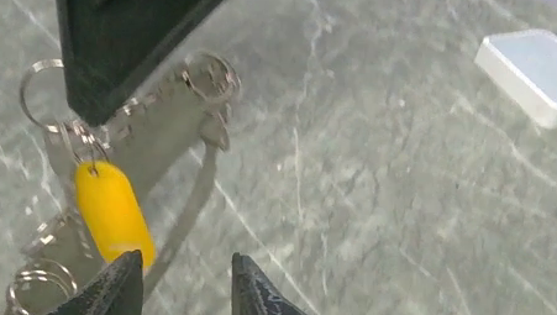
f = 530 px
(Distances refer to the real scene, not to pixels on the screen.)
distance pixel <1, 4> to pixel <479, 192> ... 47 centimeters
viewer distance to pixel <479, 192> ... 40 centimeters
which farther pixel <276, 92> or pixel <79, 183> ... pixel <276, 92>
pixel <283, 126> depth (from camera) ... 43 centimeters
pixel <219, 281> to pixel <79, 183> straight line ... 17 centimeters
